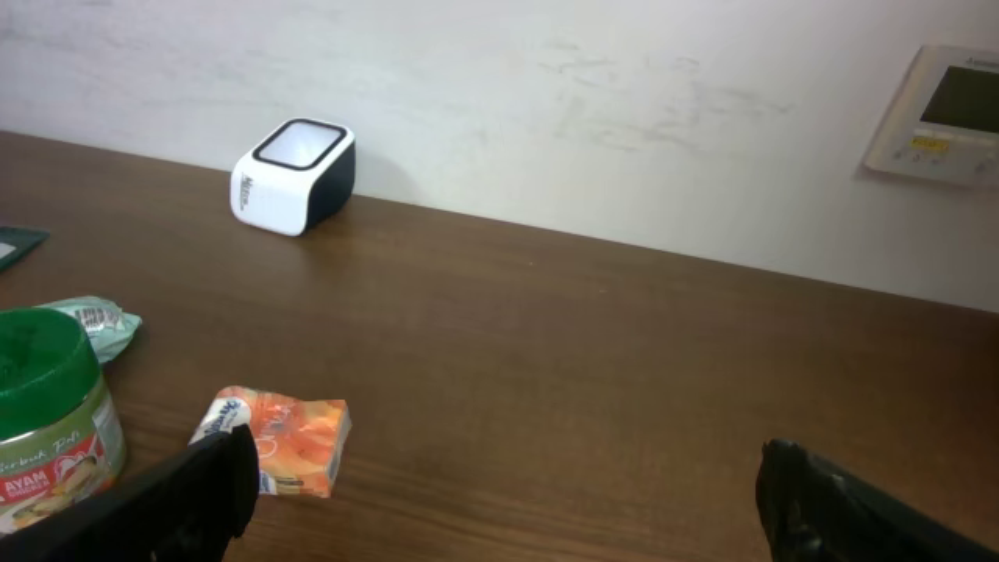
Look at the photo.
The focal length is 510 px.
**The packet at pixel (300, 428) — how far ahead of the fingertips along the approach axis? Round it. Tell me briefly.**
The axial distance from the jaws to the packet at pixel (300, 428) is 14 centimetres.

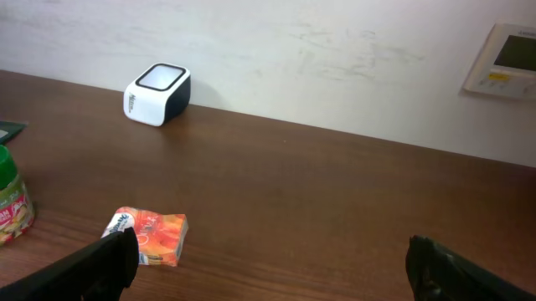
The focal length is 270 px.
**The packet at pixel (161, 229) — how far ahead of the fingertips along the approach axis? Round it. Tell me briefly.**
The axial distance from the jaws to the packet at pixel (161, 229) is 14 centimetres.

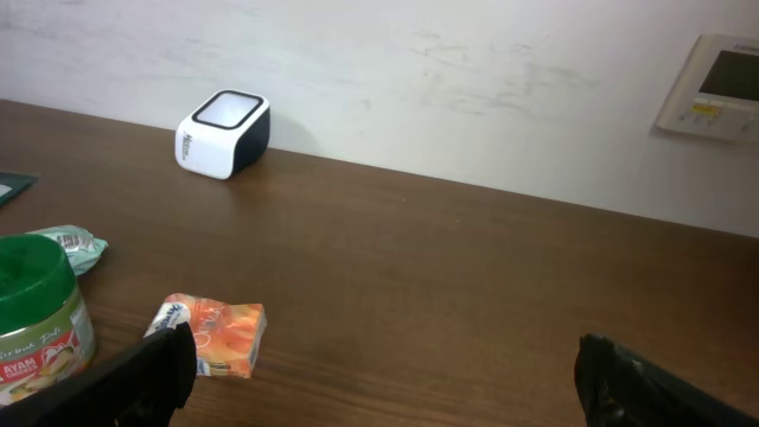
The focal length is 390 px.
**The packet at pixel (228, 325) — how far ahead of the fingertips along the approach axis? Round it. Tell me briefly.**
The axial distance from the jaws to the packet at pixel (228, 325) is 14 centimetres.

